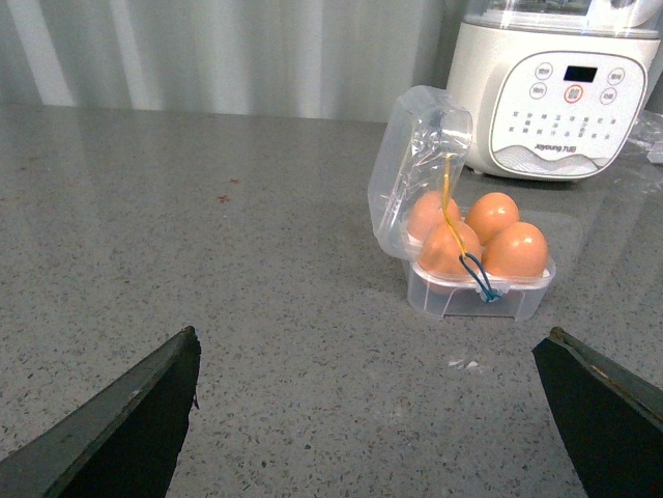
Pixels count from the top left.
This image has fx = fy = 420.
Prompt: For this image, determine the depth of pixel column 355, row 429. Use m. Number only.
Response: 0.209

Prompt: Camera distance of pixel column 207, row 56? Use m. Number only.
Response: 0.676

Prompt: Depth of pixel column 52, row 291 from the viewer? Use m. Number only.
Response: 0.292

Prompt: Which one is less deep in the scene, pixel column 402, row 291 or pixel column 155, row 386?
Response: pixel column 155, row 386

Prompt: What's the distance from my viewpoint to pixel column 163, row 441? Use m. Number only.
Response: 0.082

